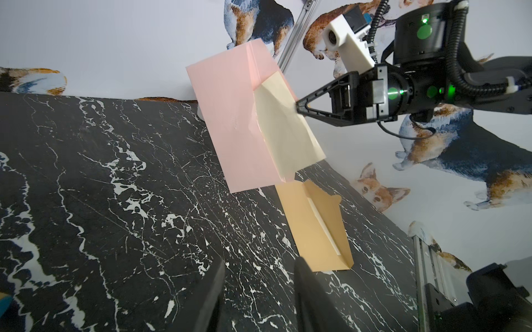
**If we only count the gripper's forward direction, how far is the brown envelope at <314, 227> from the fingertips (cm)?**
23 cm

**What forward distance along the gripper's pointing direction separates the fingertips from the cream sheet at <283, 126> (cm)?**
19 cm

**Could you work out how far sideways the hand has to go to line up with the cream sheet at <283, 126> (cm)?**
3 cm to the right

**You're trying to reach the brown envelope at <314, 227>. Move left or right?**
right

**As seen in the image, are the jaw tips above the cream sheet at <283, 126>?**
no

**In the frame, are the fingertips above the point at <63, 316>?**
yes

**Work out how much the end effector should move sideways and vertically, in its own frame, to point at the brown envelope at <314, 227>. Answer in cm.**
11 cm to the right / 21 cm down

